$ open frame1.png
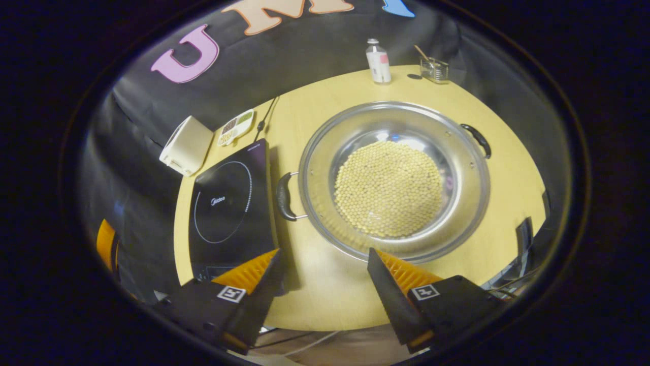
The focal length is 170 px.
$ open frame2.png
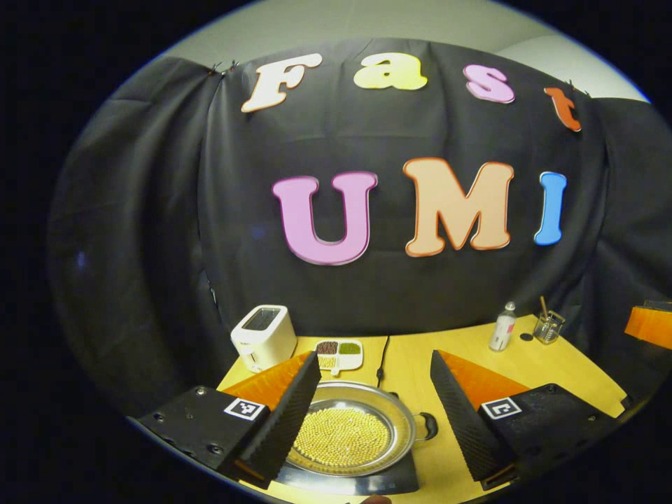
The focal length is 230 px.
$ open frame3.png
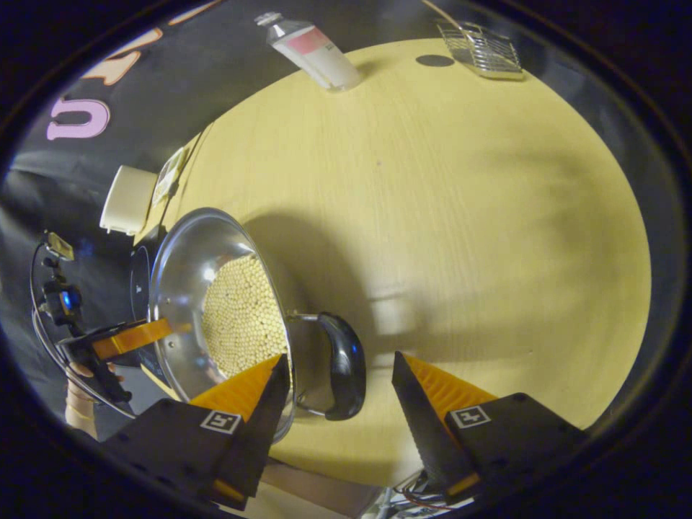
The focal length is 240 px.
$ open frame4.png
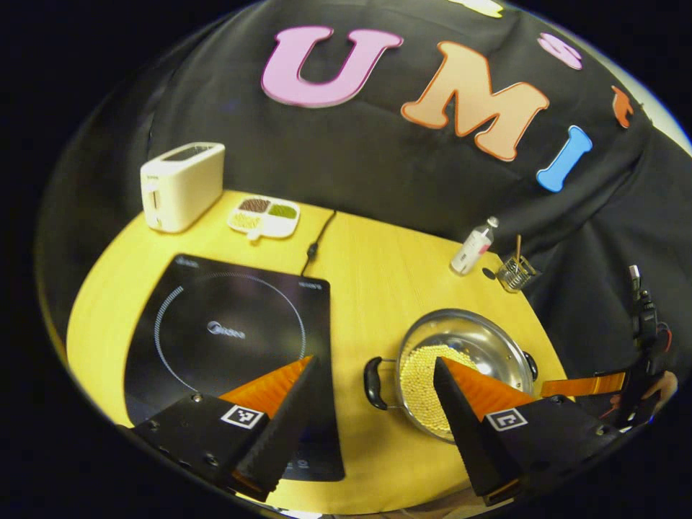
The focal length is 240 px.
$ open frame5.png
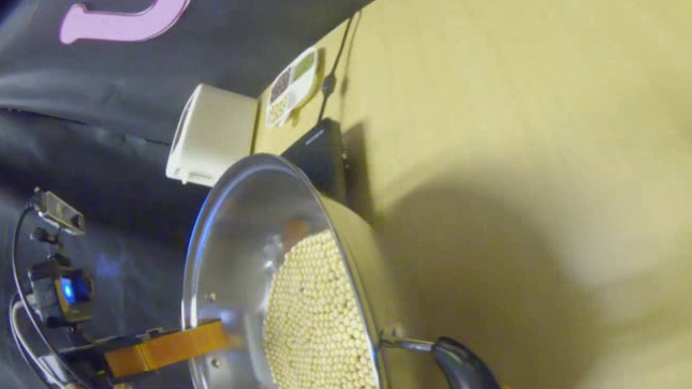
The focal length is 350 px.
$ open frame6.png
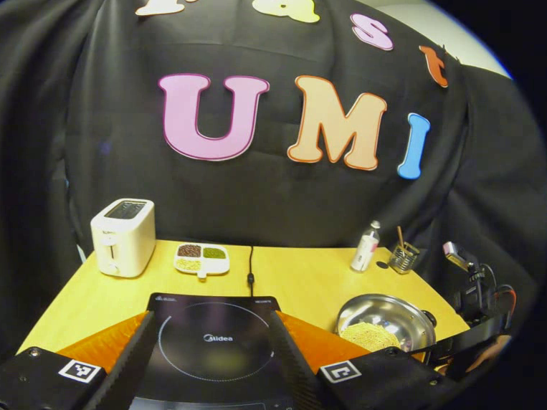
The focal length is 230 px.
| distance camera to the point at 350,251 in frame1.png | 6.8 inches. |
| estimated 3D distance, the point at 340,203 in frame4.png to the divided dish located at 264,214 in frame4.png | 7.9 inches. |
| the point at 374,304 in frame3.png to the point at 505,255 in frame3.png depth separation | 1.6 inches. |
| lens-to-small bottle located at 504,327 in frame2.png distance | 18.1 inches. |
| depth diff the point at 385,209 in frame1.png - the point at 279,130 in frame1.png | -6.8 inches. |
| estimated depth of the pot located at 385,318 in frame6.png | 16.5 inches. |
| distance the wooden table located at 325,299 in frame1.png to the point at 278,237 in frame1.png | 6.0 inches. |
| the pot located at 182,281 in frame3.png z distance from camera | 10.7 inches. |
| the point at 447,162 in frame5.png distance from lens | 13.0 inches. |
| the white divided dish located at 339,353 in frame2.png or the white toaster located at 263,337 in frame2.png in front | The white toaster. |
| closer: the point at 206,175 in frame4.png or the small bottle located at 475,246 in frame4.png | The point at 206,175 in frame4.png. |
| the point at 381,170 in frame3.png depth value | 8.0 inches. |
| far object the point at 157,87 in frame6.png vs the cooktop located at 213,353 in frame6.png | The point at 157,87 in frame6.png. |
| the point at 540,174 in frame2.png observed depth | 17.3 inches. |
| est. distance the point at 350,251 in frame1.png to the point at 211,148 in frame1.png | 25.3 inches. |
